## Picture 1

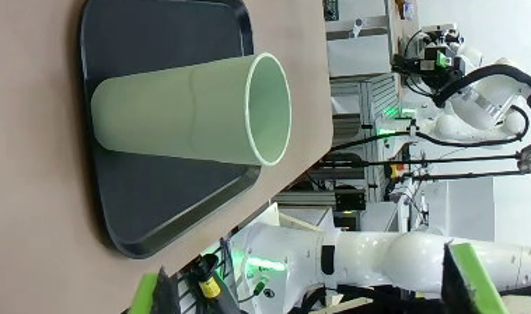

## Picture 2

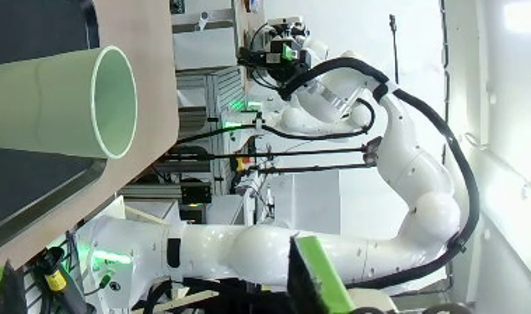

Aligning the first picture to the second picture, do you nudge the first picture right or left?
Left

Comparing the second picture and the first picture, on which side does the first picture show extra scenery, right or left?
Left

